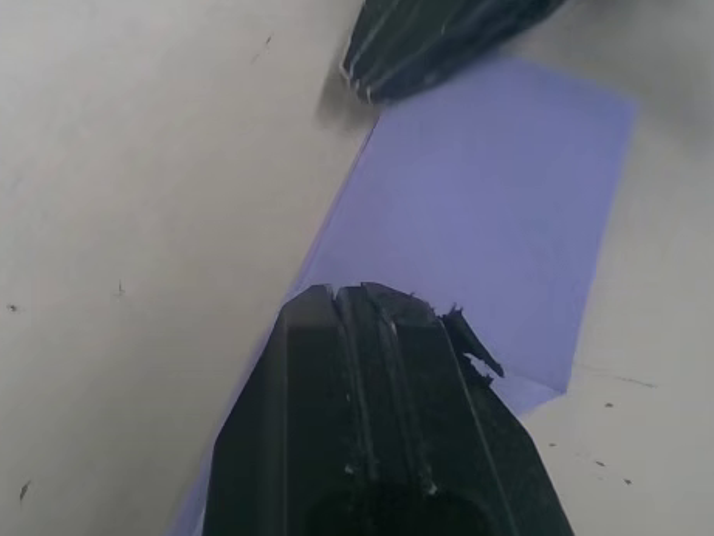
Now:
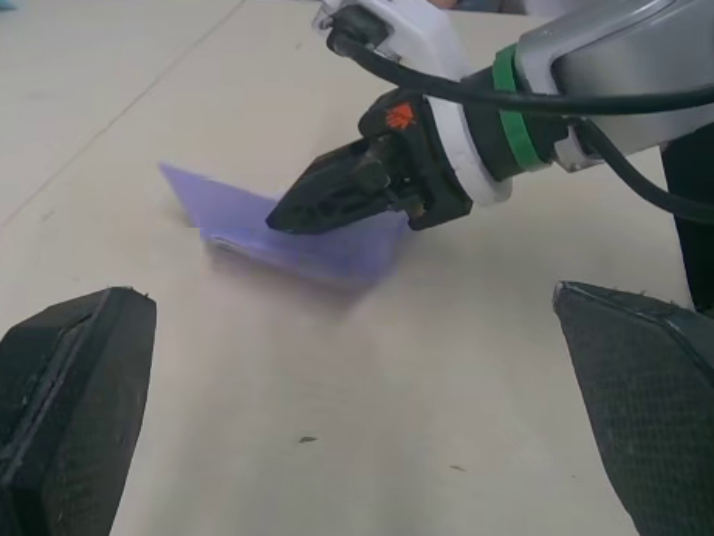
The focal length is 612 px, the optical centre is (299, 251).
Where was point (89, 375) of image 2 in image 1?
on the gripper
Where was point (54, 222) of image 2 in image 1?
out of view
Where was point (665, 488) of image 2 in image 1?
on the gripper
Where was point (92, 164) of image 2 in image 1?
out of view
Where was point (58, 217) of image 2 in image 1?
out of view
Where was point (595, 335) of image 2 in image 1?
on the gripper
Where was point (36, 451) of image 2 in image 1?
on the gripper
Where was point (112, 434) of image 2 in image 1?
on the gripper
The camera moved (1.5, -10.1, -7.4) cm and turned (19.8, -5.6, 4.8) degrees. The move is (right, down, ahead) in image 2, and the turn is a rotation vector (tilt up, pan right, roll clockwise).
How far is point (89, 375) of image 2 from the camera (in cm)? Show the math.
Same point in image 1: it moves with the camera, so can't triangulate
Estimated depth: about 6.8 cm
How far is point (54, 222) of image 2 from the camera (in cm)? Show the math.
Same point in image 1: out of view, so can't triangulate
Estimated depth: about 37.1 cm
